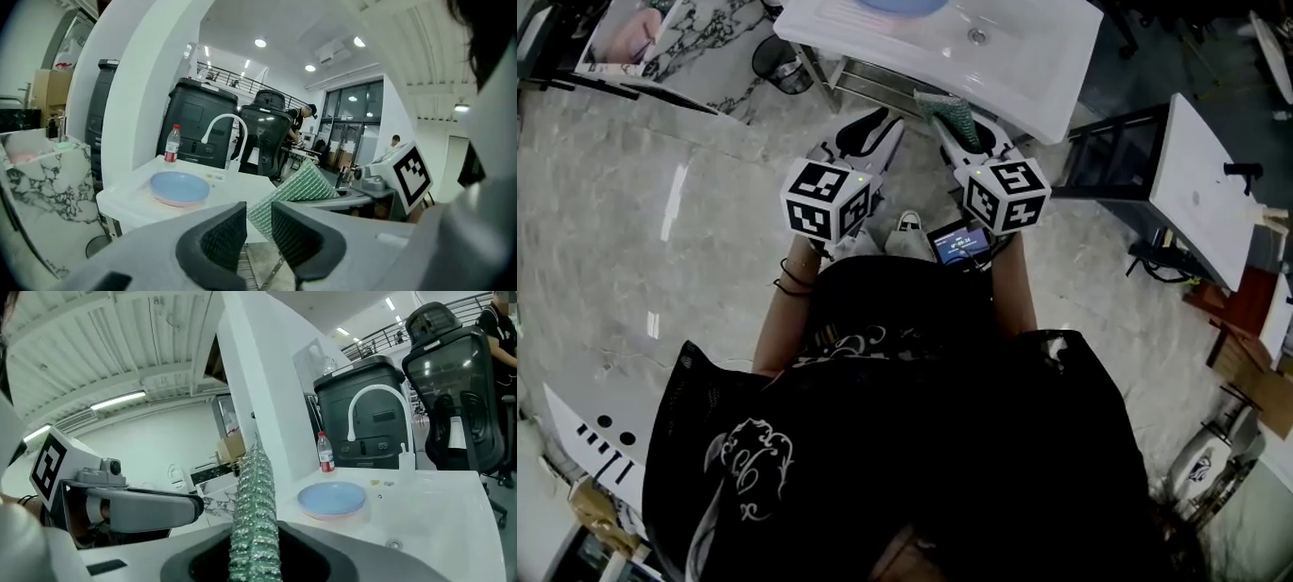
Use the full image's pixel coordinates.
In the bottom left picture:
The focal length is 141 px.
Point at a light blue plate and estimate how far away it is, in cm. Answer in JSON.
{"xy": [332, 498], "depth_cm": 50.8}
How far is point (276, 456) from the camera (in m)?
0.803
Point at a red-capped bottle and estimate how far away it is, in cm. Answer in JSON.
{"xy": [325, 452], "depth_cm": 62.5}
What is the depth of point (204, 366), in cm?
241.5
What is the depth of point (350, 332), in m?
4.112
